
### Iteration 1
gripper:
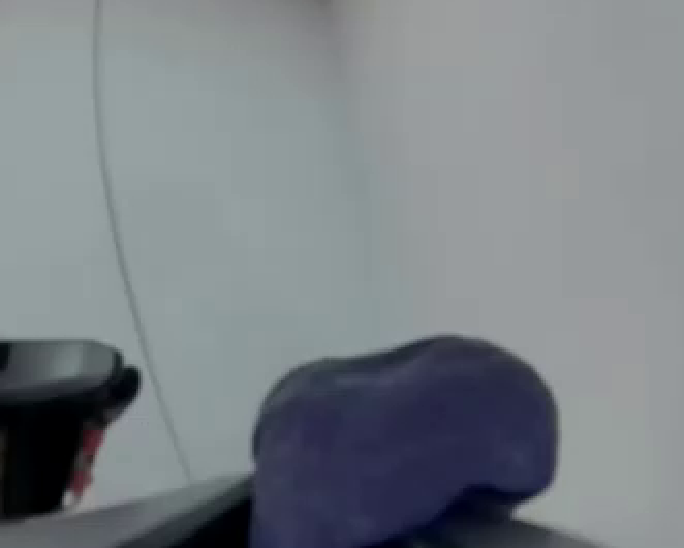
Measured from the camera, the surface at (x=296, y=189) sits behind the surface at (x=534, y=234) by 35.9 cm.
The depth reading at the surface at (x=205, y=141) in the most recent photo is 79.6 cm.

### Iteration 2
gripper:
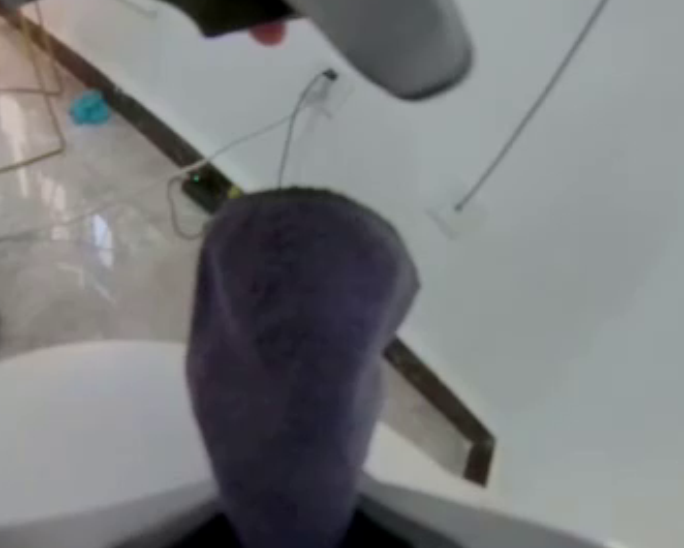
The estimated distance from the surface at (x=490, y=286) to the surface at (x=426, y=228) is 17.3 cm.

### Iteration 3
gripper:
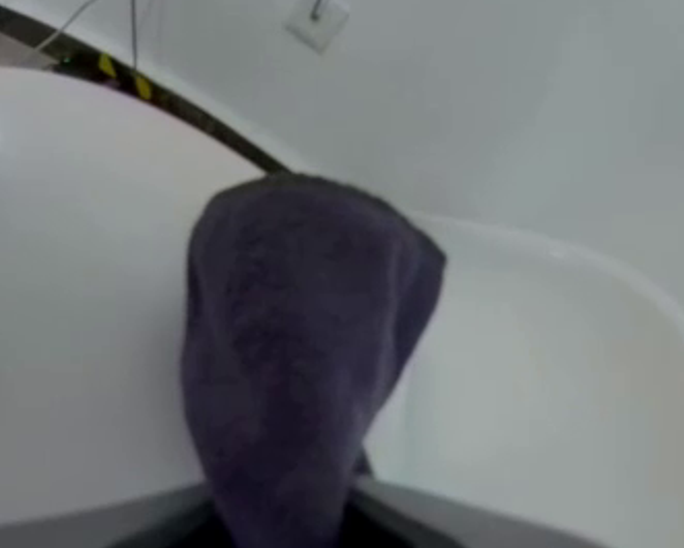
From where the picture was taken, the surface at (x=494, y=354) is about 19.1 cm away.
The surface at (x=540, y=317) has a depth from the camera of 18.7 cm.
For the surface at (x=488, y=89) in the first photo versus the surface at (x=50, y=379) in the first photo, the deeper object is the surface at (x=488, y=89) in the first photo.
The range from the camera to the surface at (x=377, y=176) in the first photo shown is 94.3 cm.
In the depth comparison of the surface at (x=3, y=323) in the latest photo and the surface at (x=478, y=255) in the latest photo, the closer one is the surface at (x=3, y=323) in the latest photo.
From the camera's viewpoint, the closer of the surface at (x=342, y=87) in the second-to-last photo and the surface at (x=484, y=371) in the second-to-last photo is the surface at (x=342, y=87) in the second-to-last photo.
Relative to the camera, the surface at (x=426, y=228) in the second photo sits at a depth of 62.3 cm.
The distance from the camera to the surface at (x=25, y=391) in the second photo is 8.4 cm.
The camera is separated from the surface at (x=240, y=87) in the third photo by 61.6 cm.
